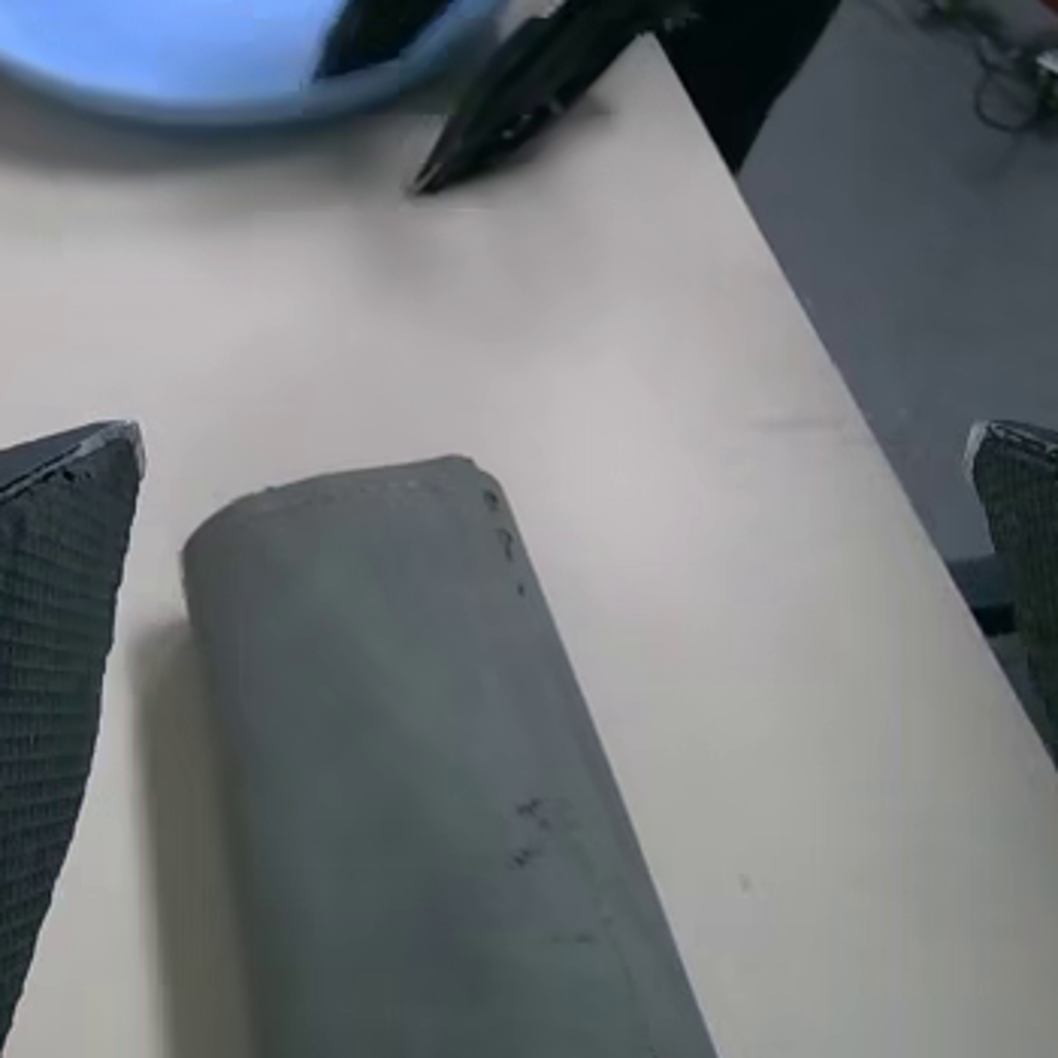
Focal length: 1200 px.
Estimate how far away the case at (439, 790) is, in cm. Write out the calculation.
True size ≈ 5.5 cm
Opposite edges: (231, 822), (608, 765)
Apparent size = sqrt((608 - 231)^2 + (822 - 765)^2) = 381 px
Distance from the camera = focal length * true size / apparent size = 1200 * 5.5 / 381 = 17.3 cm
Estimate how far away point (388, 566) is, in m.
0.19
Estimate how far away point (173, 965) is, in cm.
17.7
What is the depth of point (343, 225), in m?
0.30
